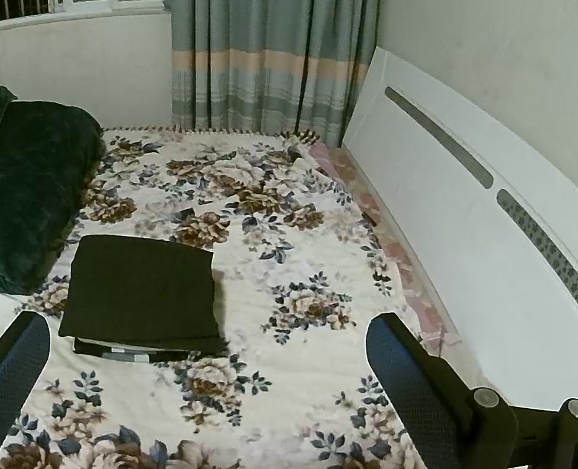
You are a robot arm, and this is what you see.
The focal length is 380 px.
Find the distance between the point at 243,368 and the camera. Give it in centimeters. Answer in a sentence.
In camera coordinates, the point at 243,368 has a depth of 83.4 cm.
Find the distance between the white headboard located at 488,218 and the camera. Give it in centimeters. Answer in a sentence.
In camera coordinates, the white headboard located at 488,218 has a depth of 99.3 cm.
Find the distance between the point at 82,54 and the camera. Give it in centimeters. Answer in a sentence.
In camera coordinates, the point at 82,54 has a depth of 154.6 cm.
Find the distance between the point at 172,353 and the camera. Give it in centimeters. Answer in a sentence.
In camera coordinates, the point at 172,353 has a depth of 82.0 cm.
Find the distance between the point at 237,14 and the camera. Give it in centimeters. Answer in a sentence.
In camera coordinates, the point at 237,14 has a depth of 155.2 cm.
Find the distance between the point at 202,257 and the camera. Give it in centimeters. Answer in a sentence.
In camera coordinates, the point at 202,257 has a depth of 88.1 cm.
